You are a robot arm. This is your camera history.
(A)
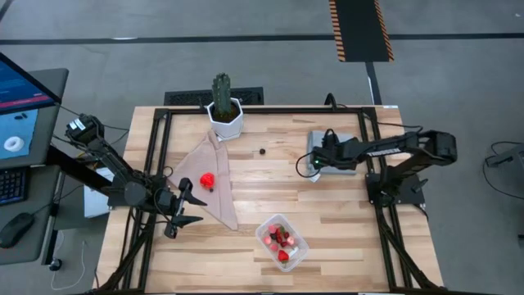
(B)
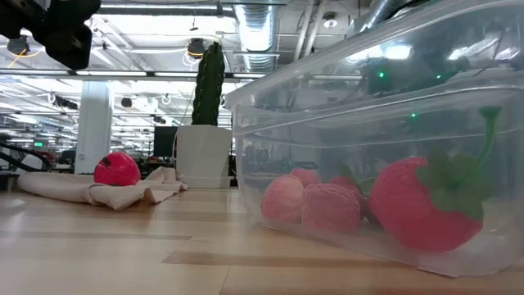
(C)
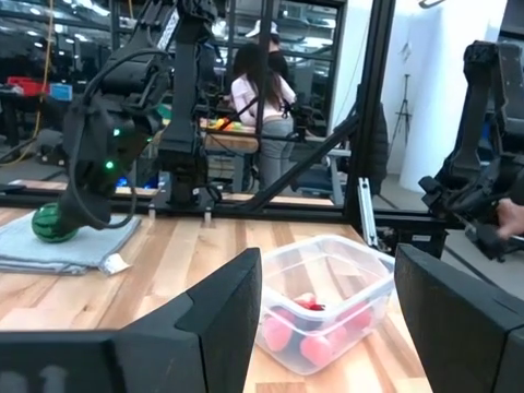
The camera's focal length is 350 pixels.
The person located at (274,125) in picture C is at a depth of 7.4 feet.
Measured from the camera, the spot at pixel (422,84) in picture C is 14.4 feet away.
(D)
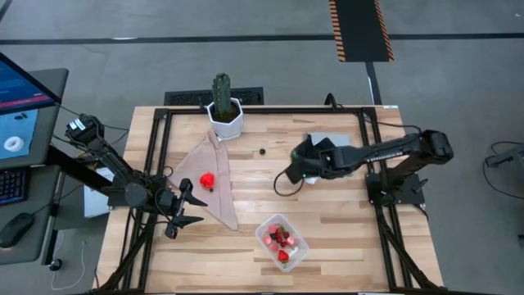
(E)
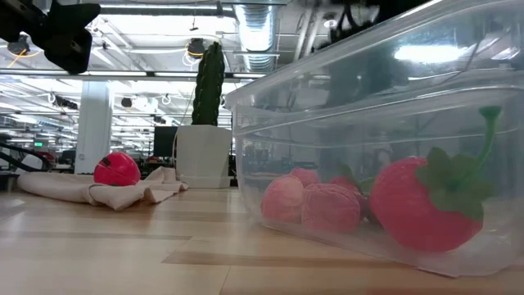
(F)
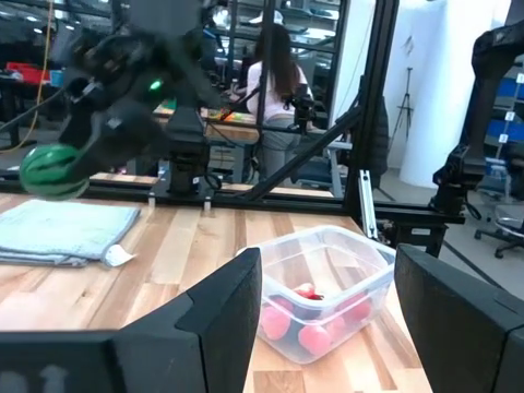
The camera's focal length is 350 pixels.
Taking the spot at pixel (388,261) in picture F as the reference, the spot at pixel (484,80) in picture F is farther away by 0.9 feet.
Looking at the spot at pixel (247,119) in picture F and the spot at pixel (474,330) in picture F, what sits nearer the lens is the spot at pixel (474,330) in picture F.
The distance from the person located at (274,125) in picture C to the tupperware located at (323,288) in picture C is 6.1 feet.
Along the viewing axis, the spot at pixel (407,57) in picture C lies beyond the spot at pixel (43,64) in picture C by 2.0 feet.
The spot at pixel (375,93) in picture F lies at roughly 2.3 feet from the camera.
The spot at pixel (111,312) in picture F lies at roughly 1.3 feet from the camera.
